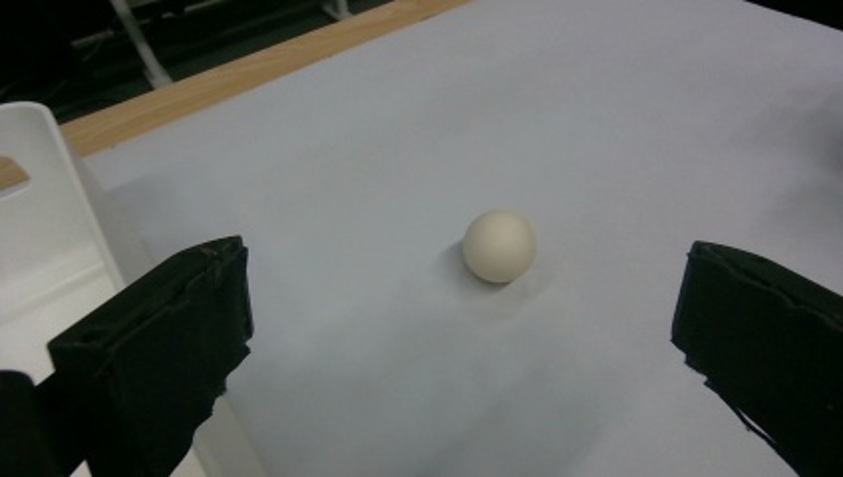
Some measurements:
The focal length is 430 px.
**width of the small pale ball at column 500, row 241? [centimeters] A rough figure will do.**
4 centimeters

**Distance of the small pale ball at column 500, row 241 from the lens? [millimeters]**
225 millimeters

